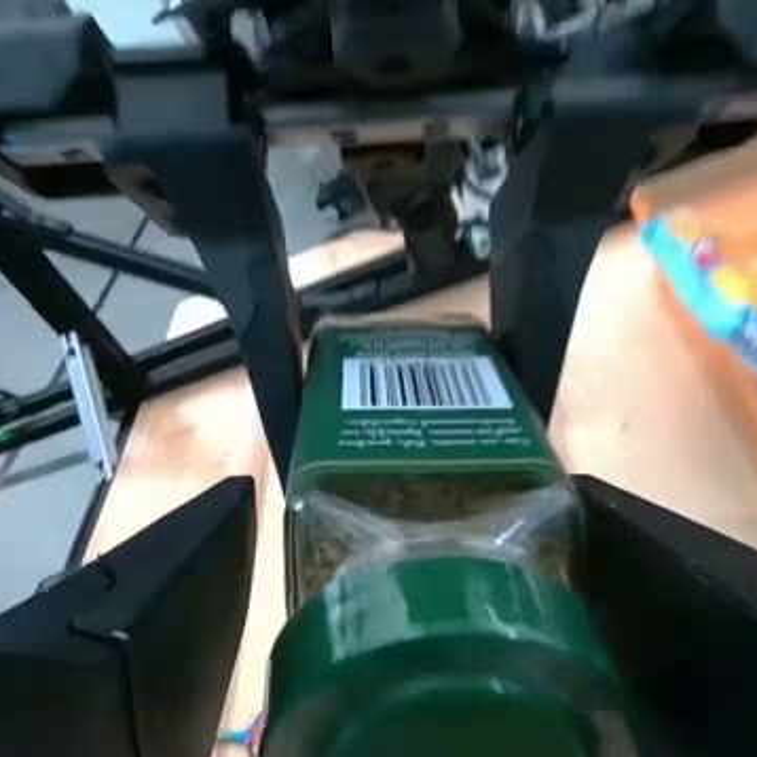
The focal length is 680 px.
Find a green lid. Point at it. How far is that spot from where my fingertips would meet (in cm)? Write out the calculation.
Where the fingertips would meet: at (405, 501), depth ≈ 10.9 cm
Green lid: at (442, 662), depth ≈ 6.4 cm
Forward = object depth − fingertip depth = 6.4 − 10.9 = -4.5 cm
Right of the fingertips ≈ -0.1 cm
Down from the fingertips ≈ 0.8 cm
Straight-line distance = √(forward² + right² + down²) = √((-4.5)² + (-0.1)² + 0.8²) = 4.6 cm
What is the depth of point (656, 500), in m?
0.39
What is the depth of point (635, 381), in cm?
46.1
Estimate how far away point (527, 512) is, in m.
0.09
